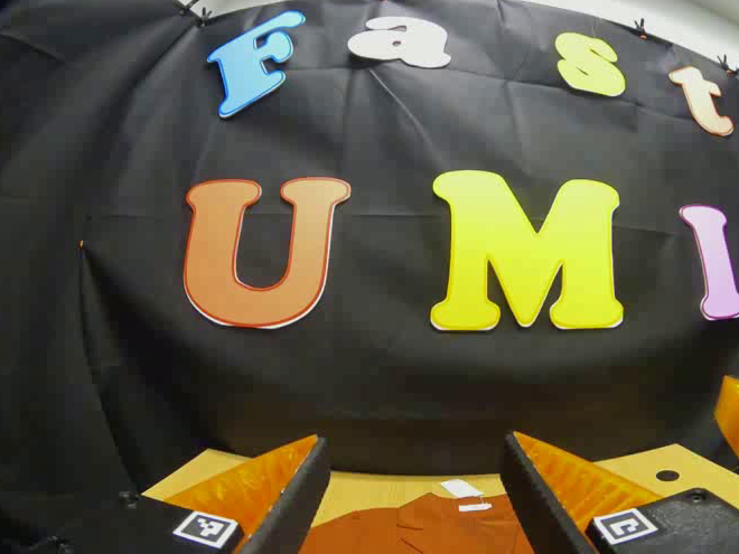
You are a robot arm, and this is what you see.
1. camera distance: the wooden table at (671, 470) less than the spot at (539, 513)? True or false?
False
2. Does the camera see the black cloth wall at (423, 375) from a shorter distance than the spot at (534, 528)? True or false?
False
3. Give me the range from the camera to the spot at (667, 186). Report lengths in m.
About 0.544 metres
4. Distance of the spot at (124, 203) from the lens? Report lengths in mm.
About 658 millimetres
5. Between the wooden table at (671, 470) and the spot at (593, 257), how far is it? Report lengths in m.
About 0.518 metres
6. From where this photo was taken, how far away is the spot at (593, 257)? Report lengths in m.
About 0.541 metres
